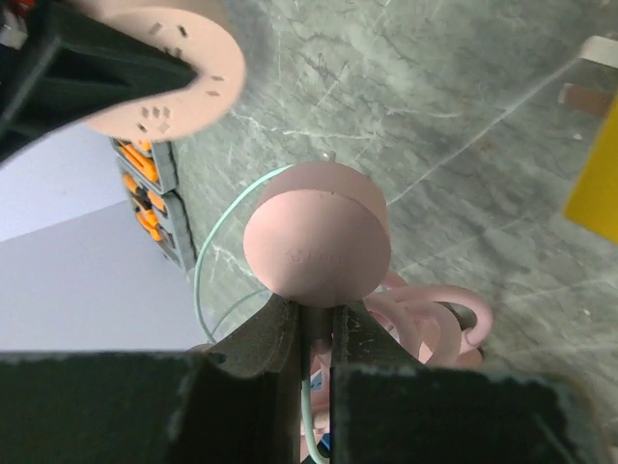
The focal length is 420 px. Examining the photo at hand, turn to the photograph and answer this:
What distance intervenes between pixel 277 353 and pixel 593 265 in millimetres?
145

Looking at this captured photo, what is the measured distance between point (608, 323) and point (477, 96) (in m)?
0.110

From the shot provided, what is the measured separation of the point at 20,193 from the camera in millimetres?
658

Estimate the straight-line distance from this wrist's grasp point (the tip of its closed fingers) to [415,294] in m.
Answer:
0.047

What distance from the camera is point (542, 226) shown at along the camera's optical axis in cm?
17.1

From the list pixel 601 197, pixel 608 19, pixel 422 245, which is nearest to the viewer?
pixel 601 197

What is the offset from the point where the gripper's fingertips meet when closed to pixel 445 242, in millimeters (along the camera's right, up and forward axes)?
(67, 13, 70)

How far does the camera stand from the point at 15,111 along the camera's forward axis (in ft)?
0.647

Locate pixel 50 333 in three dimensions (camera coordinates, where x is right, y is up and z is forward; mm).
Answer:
(-365, -143, 617)

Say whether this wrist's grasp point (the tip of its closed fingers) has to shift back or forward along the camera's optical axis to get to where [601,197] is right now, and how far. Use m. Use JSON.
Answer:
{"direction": "back", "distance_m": 0.055}

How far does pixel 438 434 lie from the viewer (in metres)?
0.030

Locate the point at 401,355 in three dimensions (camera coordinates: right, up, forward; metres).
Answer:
(0.018, -0.024, 0.080)

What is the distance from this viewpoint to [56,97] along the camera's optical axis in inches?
8.34

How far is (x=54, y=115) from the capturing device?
219mm

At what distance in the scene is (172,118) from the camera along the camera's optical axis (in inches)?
10.44

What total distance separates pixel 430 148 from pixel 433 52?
0.044 metres

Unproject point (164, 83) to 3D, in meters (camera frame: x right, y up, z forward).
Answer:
(-0.078, 0.081, 0.234)

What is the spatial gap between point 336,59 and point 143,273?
0.579 meters

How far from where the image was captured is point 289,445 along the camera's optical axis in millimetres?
76

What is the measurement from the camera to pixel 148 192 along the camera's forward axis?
0.586 m

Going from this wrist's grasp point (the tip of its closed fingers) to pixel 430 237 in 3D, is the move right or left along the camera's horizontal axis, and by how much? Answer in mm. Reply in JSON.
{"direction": "right", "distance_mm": 61}

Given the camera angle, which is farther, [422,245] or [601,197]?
[422,245]

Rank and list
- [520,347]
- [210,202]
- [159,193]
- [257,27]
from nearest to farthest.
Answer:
[520,347] → [257,27] → [210,202] → [159,193]

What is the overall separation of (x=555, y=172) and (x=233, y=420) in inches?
6.26

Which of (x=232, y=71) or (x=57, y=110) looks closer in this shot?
(x=57, y=110)

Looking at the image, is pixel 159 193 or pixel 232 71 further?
pixel 159 193

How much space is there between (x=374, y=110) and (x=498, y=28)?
0.263 feet
